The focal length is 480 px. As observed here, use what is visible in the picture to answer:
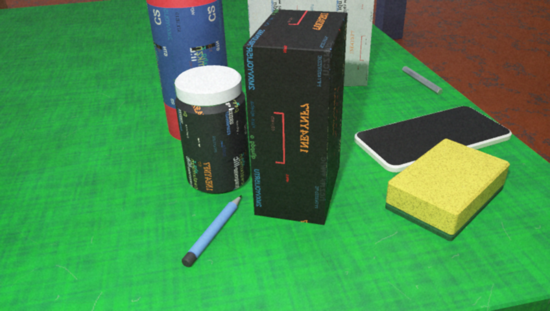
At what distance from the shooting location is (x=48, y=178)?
19.14 inches

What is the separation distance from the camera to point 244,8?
3.232 feet

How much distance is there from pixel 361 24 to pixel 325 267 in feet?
1.144

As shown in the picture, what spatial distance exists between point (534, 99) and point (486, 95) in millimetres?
200

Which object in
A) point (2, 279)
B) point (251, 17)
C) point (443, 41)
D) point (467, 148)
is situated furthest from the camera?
point (443, 41)

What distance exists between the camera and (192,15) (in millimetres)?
463

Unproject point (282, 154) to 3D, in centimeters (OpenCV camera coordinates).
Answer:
(0.6, -0.1, 38.4)

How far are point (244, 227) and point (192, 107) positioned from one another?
112 millimetres

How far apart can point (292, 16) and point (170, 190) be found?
200 mm

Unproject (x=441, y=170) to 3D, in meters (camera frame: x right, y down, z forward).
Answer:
(0.148, 0.013, 0.425)

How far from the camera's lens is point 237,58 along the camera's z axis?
29.49 inches

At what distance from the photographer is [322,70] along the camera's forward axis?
0.337 m

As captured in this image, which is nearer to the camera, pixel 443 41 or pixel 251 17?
pixel 251 17

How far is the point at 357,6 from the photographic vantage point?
1.940 feet

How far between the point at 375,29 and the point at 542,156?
1.202m

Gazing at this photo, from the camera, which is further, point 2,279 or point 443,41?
point 443,41

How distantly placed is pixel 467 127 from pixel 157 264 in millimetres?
362

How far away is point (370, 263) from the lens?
375 mm

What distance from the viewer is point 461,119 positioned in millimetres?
547

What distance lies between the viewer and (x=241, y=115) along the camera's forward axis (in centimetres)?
42.3

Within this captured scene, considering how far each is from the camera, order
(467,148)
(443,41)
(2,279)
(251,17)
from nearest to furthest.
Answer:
(2,279) → (467,148) → (251,17) → (443,41)

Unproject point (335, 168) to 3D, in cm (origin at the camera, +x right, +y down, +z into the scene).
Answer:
(5.7, 1.3, 45.2)
